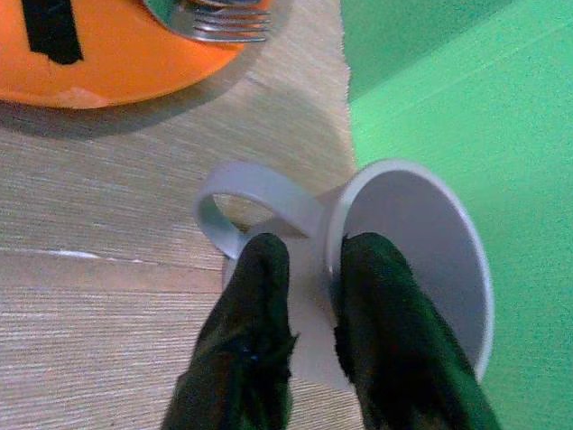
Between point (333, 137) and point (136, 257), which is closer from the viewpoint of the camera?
point (136, 257)

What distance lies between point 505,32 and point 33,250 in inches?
9.10

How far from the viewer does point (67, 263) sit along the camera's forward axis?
0.139 meters

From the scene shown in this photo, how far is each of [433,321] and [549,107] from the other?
0.494ft

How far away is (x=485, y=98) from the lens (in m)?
0.186

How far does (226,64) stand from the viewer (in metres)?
0.206

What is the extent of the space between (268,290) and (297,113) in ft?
0.597

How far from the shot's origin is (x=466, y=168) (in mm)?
189

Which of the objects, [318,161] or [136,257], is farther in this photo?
[318,161]

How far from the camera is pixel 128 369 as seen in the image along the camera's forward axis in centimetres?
14.4

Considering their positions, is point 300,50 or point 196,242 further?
point 300,50

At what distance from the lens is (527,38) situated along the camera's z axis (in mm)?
173

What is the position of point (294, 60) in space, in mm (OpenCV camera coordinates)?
(5, -105, 247)

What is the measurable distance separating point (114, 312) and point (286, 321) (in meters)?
0.102

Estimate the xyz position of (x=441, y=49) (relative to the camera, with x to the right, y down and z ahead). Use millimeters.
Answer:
(89, -95, 207)

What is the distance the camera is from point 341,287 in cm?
8.6

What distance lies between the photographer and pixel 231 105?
204 mm

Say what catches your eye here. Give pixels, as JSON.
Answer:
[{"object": "grey mug", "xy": [429, 247]}]
